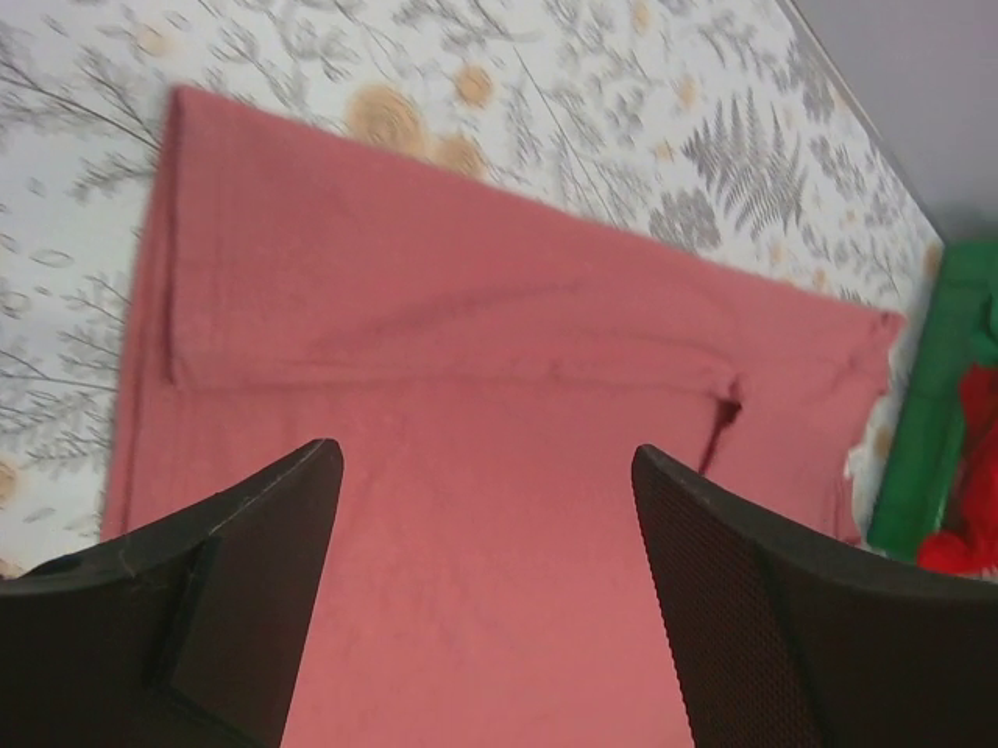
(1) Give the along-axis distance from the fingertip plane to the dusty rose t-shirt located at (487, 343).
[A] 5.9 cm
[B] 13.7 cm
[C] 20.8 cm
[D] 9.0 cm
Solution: B
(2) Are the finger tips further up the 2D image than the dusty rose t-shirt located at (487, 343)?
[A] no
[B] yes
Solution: A
